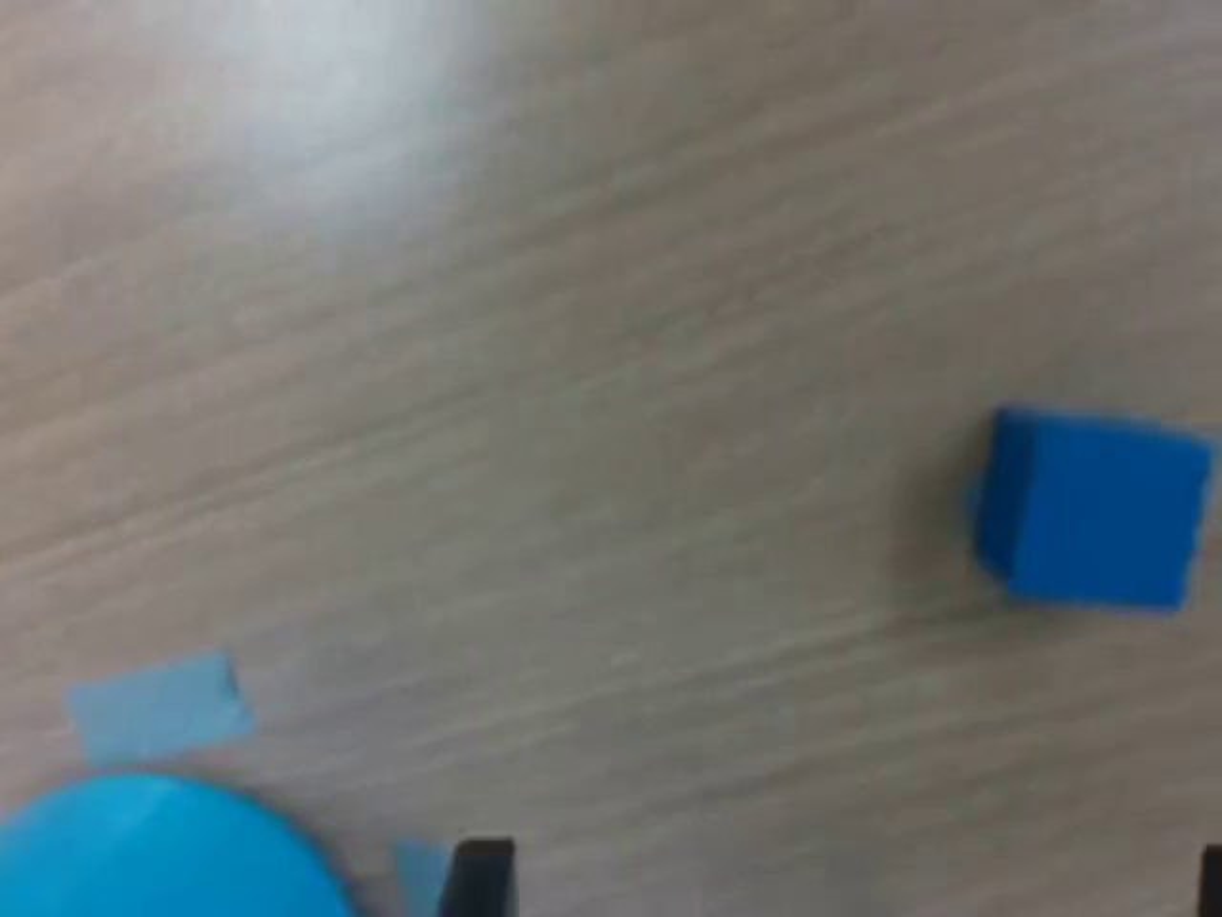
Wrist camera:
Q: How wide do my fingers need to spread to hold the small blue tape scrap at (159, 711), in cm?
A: 2 centimetres
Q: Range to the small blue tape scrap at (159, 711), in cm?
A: 22 centimetres
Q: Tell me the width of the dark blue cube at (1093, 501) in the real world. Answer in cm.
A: 3 centimetres
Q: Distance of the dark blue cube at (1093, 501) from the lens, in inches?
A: 7 inches
